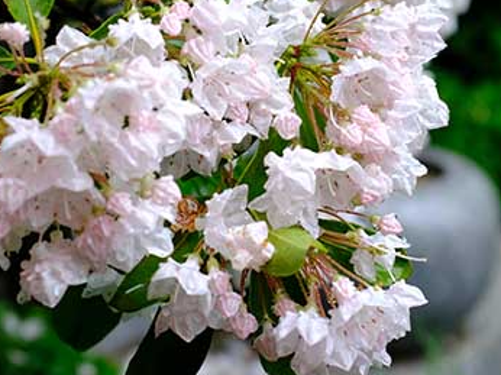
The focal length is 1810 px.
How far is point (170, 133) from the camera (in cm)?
58.7
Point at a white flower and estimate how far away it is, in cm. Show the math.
Pixel: (236, 230)
Edges: (215, 194), (258, 268)
Size in pixels = sqrt((258 - 215)^2 + (268 - 194)^2) = 86 px
True size ≈ 2.9 cm
Distance = focal length * true size / size in pixels = 1810 * 2.9 / 86 = 61.0 cm
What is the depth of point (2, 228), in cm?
58.8
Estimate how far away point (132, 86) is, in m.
0.579
